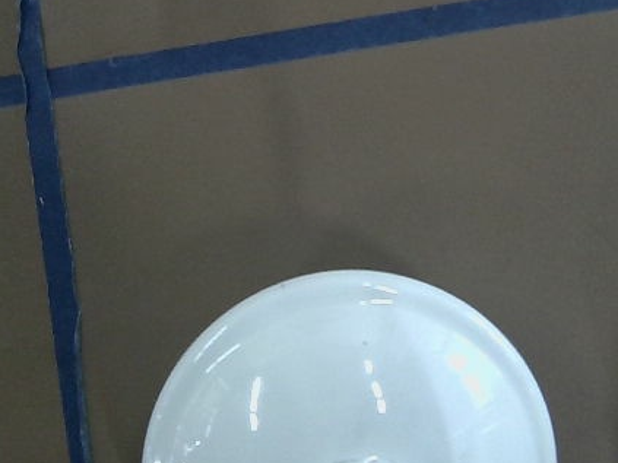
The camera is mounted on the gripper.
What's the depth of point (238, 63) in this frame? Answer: Maybe 21.0 centimeters.
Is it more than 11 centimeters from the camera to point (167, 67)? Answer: yes
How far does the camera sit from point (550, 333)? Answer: I'd estimate 20.9 centimeters.
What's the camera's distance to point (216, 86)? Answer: The depth is 20.9 centimeters.
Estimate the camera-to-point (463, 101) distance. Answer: Approximately 20.7 centimeters.
